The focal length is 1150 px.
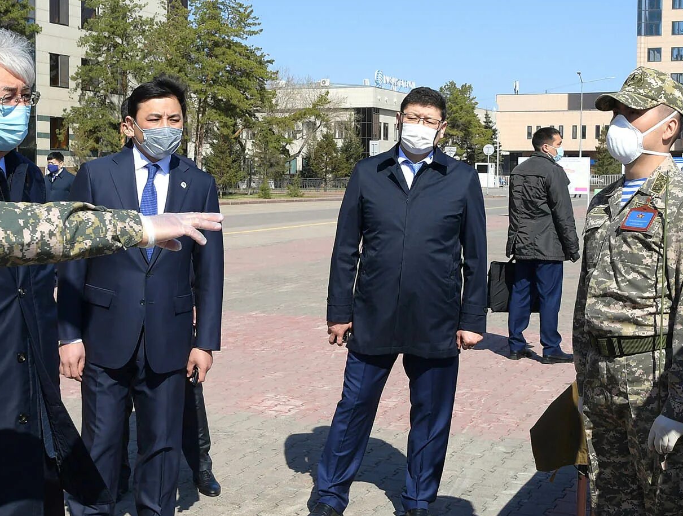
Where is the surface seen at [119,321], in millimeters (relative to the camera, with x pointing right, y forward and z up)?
(-1020, 5327, -292)

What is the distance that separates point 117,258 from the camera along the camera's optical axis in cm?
540

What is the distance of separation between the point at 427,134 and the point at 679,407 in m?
2.63

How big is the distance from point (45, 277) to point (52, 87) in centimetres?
5377

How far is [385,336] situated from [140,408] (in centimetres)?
134

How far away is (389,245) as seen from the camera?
19.9 ft

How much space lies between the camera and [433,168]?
6159 millimetres

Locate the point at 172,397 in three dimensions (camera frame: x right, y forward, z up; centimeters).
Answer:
(-80, 546, -66)

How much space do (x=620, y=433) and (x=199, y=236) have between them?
2086 mm

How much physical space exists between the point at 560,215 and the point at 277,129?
5572 centimetres

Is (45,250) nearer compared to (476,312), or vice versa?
(45,250)

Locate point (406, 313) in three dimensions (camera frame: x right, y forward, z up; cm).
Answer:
(34, 599, -29)

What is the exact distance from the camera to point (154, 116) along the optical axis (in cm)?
551

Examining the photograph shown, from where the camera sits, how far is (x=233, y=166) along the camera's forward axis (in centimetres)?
5957

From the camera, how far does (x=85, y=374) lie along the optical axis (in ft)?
17.8

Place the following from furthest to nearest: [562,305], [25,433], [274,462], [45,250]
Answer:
[562,305]
[274,462]
[25,433]
[45,250]

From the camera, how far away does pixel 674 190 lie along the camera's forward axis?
13.6 feet

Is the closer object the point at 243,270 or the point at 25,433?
the point at 25,433

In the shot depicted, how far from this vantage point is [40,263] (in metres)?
2.88

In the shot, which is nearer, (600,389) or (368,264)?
(600,389)

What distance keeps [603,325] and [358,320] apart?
2.12 metres

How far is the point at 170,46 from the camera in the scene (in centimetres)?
5354

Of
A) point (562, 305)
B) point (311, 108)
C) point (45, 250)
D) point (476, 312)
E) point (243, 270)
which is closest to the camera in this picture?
point (45, 250)
